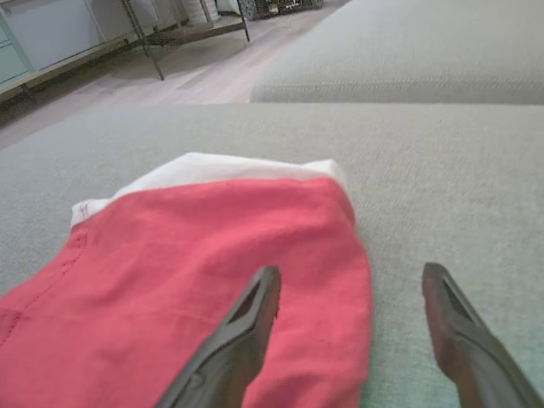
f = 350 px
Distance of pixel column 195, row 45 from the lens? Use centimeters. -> 273 cm
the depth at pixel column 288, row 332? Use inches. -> 5 in
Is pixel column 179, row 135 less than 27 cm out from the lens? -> no
